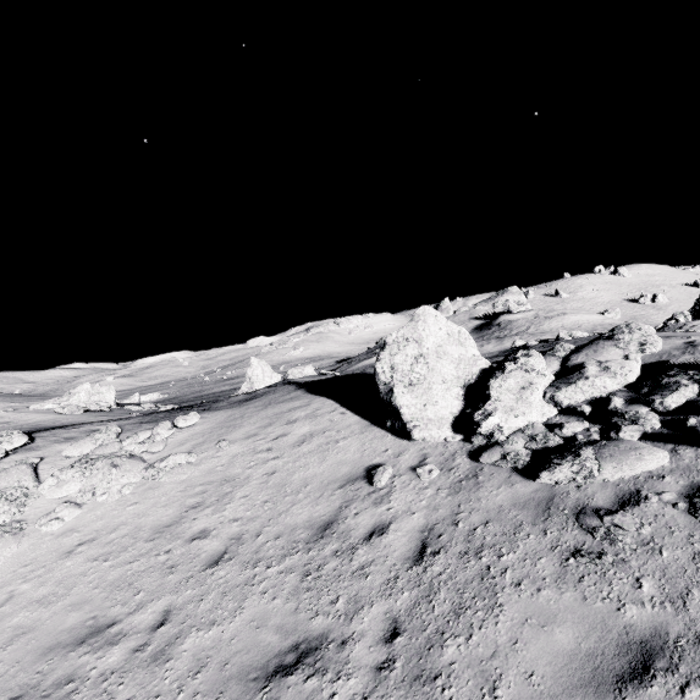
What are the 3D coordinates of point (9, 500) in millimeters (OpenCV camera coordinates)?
(-9623, 4296, 11197)

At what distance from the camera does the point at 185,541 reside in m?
8.62

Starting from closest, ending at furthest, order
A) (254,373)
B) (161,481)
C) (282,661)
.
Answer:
(282,661)
(161,481)
(254,373)

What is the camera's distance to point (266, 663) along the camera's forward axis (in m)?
5.45

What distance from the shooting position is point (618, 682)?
3931mm

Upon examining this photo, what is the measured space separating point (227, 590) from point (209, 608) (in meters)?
0.39

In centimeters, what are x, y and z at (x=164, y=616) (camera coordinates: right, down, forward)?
(-322, 466, 682)

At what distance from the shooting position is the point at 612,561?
16.8 feet

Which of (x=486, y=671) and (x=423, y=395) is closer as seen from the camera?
(x=486, y=671)

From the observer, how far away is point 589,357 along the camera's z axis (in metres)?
10.2

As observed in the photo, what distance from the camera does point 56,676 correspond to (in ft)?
20.3

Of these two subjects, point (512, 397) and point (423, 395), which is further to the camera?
point (423, 395)

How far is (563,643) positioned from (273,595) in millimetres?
4407

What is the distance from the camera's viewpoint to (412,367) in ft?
36.3

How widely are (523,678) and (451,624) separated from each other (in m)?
1.05

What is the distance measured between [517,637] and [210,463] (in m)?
9.47

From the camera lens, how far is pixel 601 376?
29.0 ft

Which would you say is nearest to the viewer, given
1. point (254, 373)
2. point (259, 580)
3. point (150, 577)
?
point (259, 580)

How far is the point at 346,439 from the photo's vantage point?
1116cm

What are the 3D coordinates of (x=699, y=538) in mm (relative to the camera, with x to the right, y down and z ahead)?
(4558, 2472, 4989)

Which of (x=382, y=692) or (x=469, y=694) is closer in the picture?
(x=469, y=694)

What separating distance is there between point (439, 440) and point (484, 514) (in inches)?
113

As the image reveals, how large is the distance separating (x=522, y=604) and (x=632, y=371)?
254 inches
